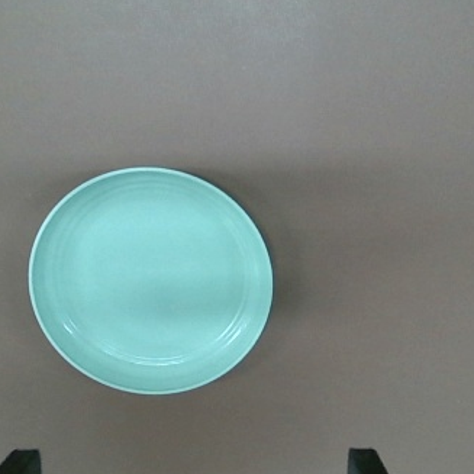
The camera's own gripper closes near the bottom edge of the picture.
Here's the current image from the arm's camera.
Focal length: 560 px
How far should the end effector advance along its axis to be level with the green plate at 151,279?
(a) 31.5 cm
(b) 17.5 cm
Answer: (a)
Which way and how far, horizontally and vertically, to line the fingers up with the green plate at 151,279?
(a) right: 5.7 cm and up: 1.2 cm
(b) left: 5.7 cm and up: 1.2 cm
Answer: (b)
